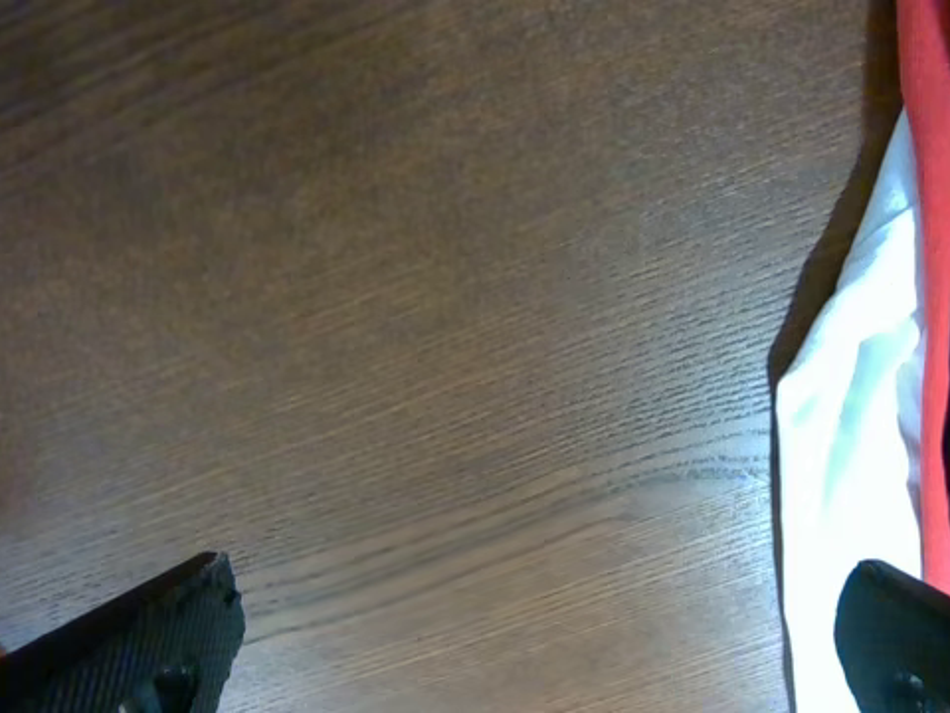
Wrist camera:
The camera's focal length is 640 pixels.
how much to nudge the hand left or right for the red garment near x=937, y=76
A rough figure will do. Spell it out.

Right four inches

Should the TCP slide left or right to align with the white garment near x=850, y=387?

Right

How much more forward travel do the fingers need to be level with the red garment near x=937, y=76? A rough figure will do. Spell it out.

Five inches

